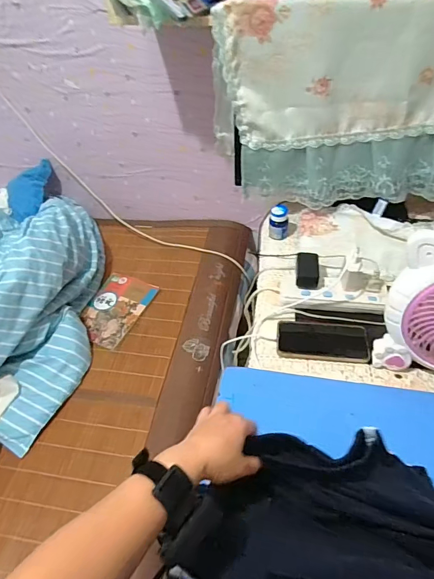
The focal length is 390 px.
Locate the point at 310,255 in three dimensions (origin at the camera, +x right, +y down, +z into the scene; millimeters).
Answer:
(188, -68, 790)

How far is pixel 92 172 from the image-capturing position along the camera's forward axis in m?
1.37

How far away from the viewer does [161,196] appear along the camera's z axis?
1.46 metres

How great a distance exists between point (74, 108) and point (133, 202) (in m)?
0.37

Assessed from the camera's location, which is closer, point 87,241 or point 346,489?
point 346,489

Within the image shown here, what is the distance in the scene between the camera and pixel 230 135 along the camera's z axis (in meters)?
0.85

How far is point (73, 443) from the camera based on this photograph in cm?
94.1

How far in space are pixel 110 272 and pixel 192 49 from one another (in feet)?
2.29

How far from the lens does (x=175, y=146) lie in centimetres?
128.5

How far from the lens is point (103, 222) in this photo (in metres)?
1.47

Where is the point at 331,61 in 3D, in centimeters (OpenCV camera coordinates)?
(20.6, -41.1, 70.9)

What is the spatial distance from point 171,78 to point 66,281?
64.4 centimetres

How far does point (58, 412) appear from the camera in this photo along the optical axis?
38.94 inches

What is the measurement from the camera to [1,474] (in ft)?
2.94

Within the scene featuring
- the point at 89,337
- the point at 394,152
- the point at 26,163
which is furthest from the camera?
the point at 26,163

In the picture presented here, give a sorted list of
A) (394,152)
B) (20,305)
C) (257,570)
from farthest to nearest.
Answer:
(20,305) > (394,152) > (257,570)

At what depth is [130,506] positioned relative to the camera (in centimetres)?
34.4

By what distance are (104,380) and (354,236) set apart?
2.362 feet

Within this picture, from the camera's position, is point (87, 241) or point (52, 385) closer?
point (52, 385)

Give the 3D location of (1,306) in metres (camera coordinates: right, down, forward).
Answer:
(-0.518, 0.040, 0.947)

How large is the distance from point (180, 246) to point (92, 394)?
0.58 meters

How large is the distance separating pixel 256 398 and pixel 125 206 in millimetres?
1040

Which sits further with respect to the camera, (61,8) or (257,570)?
(61,8)
